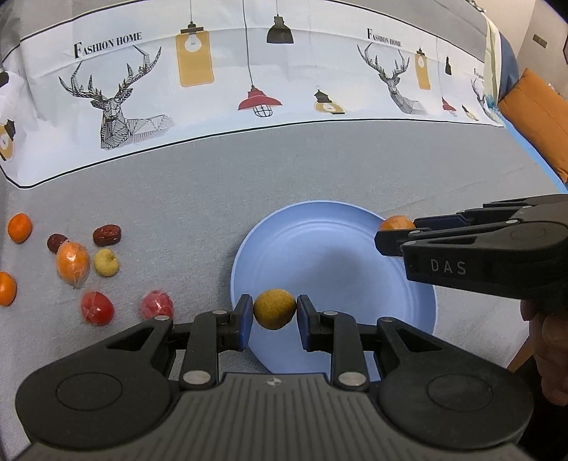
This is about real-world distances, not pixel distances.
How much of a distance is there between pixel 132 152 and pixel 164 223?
0.156m

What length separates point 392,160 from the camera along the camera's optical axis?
407 millimetres

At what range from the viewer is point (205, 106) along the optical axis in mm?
405

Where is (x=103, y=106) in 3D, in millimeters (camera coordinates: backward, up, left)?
(-344, 227, 301)

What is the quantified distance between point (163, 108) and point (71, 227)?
0.253 m

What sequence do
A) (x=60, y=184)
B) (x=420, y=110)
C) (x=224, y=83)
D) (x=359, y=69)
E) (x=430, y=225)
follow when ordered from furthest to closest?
(x=420, y=110) > (x=359, y=69) > (x=224, y=83) > (x=60, y=184) > (x=430, y=225)

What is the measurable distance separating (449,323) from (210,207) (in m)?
0.307

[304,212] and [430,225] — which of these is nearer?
[430,225]

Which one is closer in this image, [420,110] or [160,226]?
[160,226]

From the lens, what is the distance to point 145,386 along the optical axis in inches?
2.05

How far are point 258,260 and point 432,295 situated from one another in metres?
0.182

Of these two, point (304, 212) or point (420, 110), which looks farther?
point (420, 110)

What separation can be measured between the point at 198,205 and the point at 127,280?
4.69 inches

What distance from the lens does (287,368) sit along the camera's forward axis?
0.651 feet

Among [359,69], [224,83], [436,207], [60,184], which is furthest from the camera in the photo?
[359,69]

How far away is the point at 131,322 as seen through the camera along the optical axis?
0.206m

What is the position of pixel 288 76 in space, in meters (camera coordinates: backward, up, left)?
(-0.453, 0.318, -0.023)

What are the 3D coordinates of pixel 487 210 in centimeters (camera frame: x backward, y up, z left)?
(-14.5, 1.9, -15.3)

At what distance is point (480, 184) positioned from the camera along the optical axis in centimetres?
42.1

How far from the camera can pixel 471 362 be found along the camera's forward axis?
0.180 feet

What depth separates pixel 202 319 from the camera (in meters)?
0.096

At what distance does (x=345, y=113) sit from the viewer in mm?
475

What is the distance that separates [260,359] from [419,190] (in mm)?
344
